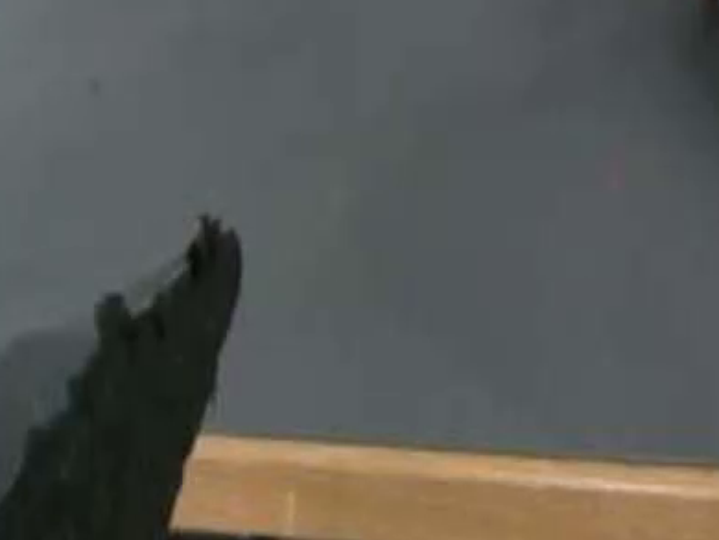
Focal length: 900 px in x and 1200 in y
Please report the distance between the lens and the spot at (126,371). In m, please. About 0.102 m.
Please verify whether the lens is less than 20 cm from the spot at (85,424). Yes.
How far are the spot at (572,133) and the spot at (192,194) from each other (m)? About 0.165 m.
